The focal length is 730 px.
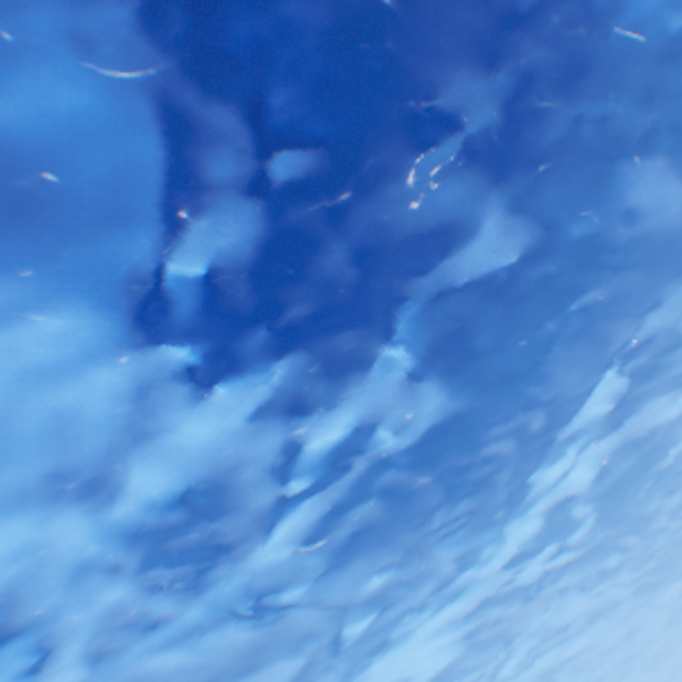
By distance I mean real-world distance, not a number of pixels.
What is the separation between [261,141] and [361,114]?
1.10m

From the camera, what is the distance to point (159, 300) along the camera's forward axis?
26.7 ft

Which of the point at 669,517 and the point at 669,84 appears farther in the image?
the point at 669,517

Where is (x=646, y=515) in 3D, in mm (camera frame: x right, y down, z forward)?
(10034, 5675, 22551)

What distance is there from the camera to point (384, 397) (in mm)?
11254

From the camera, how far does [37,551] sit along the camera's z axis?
33.0ft

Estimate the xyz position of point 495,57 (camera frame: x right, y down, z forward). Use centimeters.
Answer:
(176, -319, 778)

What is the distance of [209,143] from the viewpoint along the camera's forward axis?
23.4 feet

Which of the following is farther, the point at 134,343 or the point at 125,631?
the point at 125,631

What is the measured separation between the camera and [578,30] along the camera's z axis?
801 cm

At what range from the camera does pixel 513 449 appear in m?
14.6

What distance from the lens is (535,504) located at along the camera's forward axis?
676 inches

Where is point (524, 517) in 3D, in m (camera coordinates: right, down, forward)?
(4.57, 4.28, 17.38)

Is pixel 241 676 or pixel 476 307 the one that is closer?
pixel 476 307

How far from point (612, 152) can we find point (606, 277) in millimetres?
2753

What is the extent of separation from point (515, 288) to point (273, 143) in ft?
16.4

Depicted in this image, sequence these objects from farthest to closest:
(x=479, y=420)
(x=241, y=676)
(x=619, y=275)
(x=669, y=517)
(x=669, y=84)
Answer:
(x=669, y=517), (x=241, y=676), (x=479, y=420), (x=619, y=275), (x=669, y=84)

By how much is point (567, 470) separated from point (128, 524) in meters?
10.3

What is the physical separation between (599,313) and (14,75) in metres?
9.86

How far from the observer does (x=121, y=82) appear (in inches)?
252

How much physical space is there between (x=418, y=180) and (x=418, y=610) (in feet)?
41.6

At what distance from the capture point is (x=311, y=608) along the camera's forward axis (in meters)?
15.0

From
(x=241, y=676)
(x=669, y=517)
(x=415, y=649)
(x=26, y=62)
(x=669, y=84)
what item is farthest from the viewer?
(x=669, y=517)
